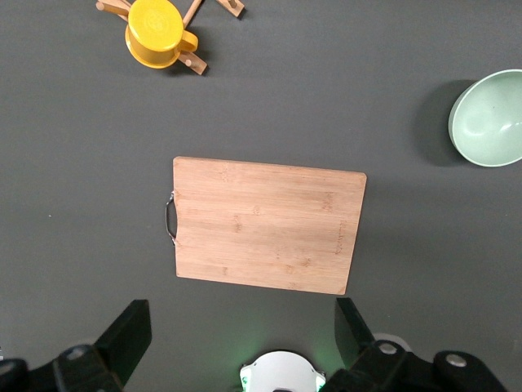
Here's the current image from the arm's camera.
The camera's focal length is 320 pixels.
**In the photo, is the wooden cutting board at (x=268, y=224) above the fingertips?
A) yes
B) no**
A

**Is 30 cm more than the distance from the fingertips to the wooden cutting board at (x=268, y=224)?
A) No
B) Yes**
A

